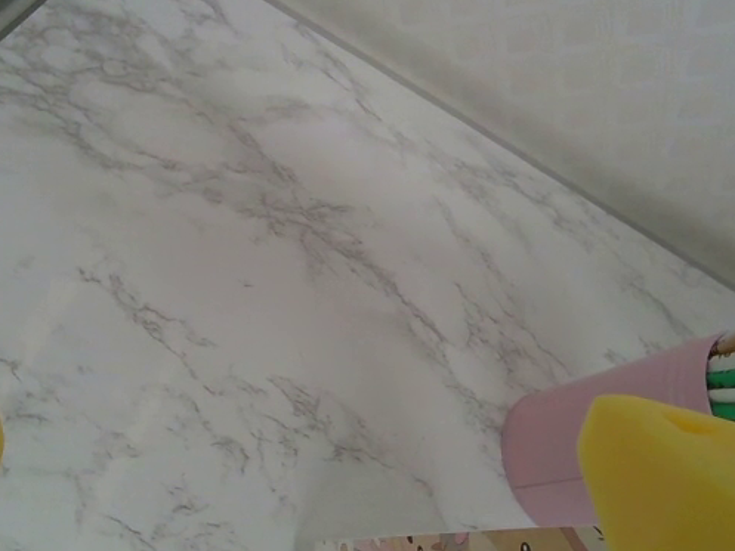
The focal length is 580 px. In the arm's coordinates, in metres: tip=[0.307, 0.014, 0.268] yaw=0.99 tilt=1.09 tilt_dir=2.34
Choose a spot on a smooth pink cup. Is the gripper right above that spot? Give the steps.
Smooth pink cup: pixel (544, 421)
Spot straight below the gripper: (104, 528)
Offset right in the image: about 0.275 m
Offset up in the image: about 0.074 m
Image right, in the arm's axes = (cos(yaw), sin(yaw)) = (cos(0.99), sin(0.99)) = (0.549, 0.836)
Image up, in the arm's axes = (-sin(yaw), cos(yaw)) = (-0.836, 0.549)
Move = offset right * image right + offset up * image up = 0.275 * (0.549, 0.836) + 0.074 * (-0.836, 0.549) = (0.089, 0.271) m
Goal = tip + move = (0.307, 0.014) + (0.089, 0.271) = (0.396, 0.285) m
Length of the move = sqrt(0.089^2 + 0.271^2) = 0.285 m
Lined up (within 0.02 m)? 0.285 >= 0.02, so no
